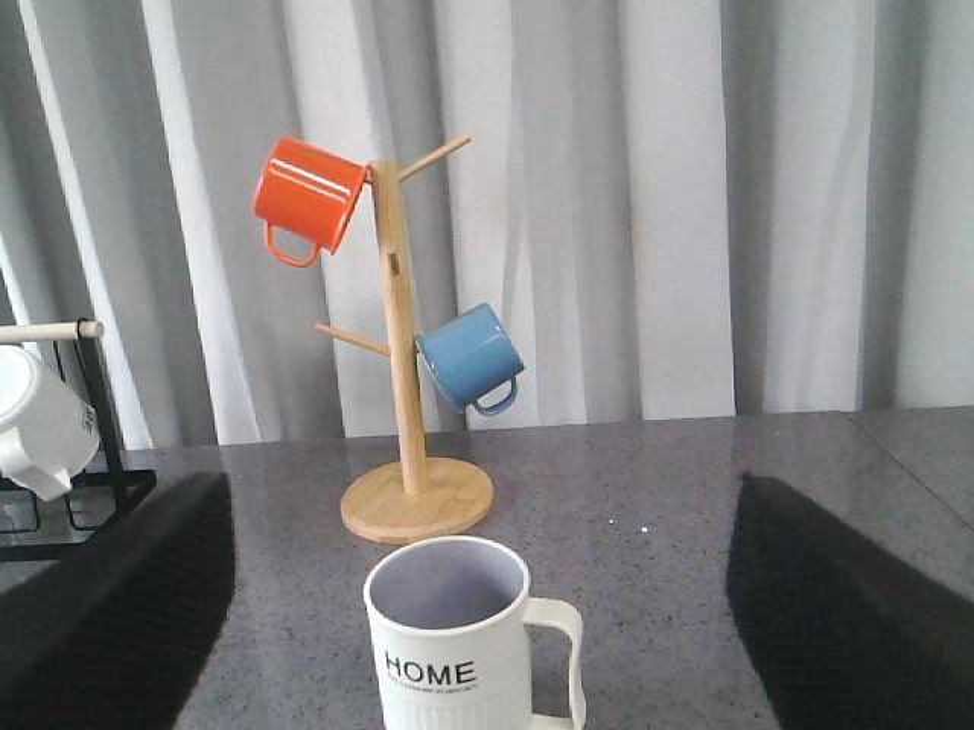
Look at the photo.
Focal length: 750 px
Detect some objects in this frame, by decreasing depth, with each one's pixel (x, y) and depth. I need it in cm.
1. black dish rack: [127, 488], 71.9 cm
2. wooden mug tree: [419, 496], 64.8 cm
3. blue mug: [471, 355], 60.4 cm
4. white mug: [47, 434], 59.4 cm
5. orange mug: [306, 189], 56.3 cm
6. white mug: [449, 616], 42.8 cm

